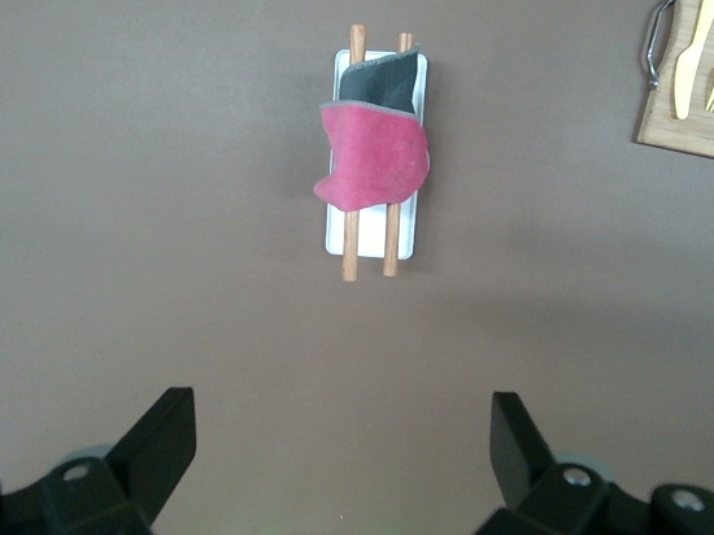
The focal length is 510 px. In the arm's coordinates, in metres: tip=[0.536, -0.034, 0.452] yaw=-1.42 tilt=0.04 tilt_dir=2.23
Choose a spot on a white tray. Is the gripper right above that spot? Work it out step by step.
White tray: at (368, 246)
Going straight down, the gripper lands at: (382, 242)
Offset right in the picture ≈ -0.017 m
Offset up in the picture ≈ -0.005 m
Picture right, in the arm's axes = (cos(yaw), sin(yaw)) = (cos(-1.42), sin(-1.42)) = (0.150, -0.989)
Picture up, in the arm's axes = (-sin(yaw), cos(yaw)) = (0.989, 0.150)
Move = offset right × picture right + offset up × picture up = -0.017 × (0.150, -0.989) + (-0.005) × (0.989, 0.150) = (-0.007, 0.016) m
New position = tip + move = (0.536, -0.034) + (-0.007, 0.016) = (0.529, -0.018) m
Length of the move = √((-0.007)² + 0.016²) = 0.017 m
Lined up (within 0.02 m)? 0.017 < 0.02, so yes
